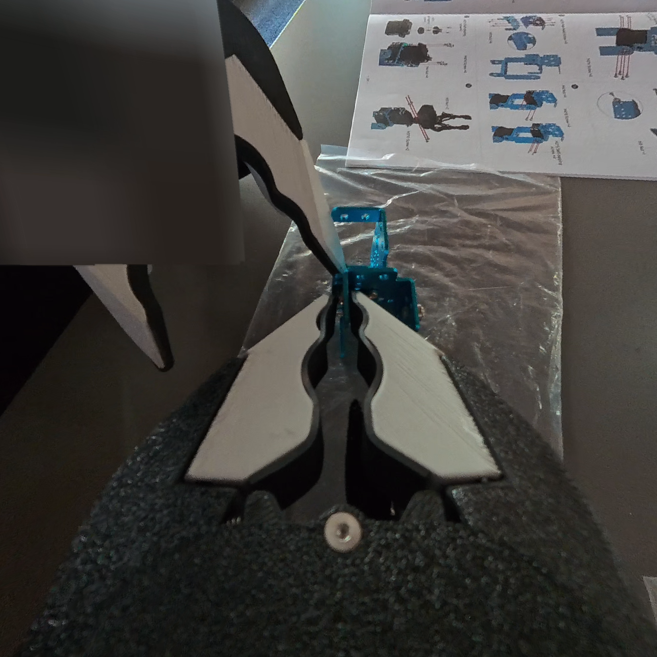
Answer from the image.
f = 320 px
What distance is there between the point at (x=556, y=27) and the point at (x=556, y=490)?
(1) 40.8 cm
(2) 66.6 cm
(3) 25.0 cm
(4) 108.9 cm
(1) 40.8 cm
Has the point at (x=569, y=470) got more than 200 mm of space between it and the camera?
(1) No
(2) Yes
(1) No
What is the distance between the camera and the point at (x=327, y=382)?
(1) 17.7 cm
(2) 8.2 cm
(1) 17.7 cm
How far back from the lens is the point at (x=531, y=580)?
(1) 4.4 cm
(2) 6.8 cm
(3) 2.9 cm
(1) 4.4 cm
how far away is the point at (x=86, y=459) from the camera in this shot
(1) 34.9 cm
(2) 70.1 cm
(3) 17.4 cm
(3) 17.4 cm
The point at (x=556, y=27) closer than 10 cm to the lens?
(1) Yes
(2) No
(2) No
